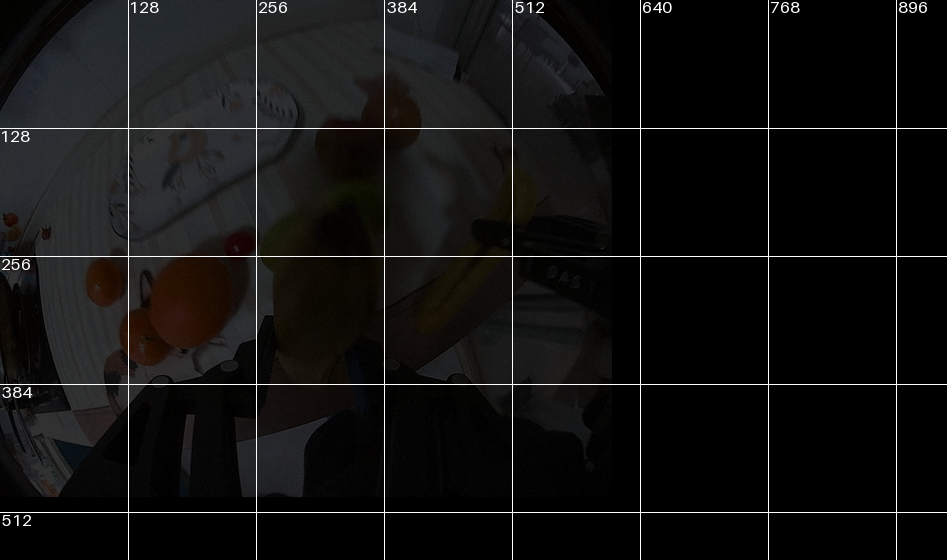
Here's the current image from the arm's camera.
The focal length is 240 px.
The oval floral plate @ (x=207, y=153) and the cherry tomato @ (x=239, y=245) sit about 15.2 centimeters from each other.
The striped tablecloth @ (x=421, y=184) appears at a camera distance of 24.4 centimeters.
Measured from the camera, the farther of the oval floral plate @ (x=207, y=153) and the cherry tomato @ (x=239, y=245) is the oval floral plate.
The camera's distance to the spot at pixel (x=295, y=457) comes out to 86.2 centimeters.
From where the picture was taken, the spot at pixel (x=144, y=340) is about 19.5 centimeters away.
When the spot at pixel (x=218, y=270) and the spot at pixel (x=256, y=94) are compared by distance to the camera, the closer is the spot at pixel (x=218, y=270).
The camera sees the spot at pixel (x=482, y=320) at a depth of 21.2 centimeters.
